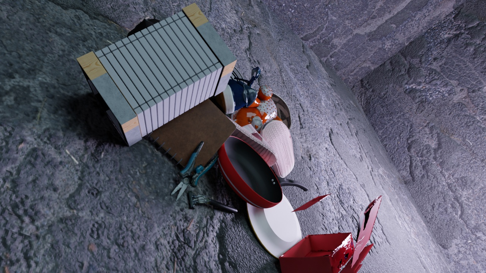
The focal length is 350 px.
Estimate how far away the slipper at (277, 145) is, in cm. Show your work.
Opposite edges: (270, 120), (289, 173)
True span across the line of sight ~ 17.6 cm
Span in pixels = sqrt((289 - 270)**2 + (173 - 120)**2) = 56 px
Distance = focal length * true span / span in pixels = 350 * 17.6 / 56 = 110.0 cm
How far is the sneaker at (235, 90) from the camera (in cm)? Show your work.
Opposite edges: (215, 96), (257, 78)
True span across the line of sight ~ 13.6 cm
Span in pixels = sqrt((257 - 215)**2 + (96 - 78)**2) = 46 px
Distance = focal length * true span / span in pixels = 350 * 13.6 / 46 = 103.5 cm
